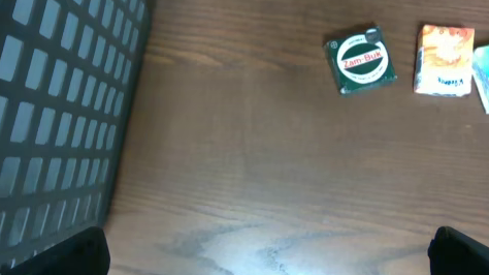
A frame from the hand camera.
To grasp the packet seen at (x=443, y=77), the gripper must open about 5.6 centimetres.
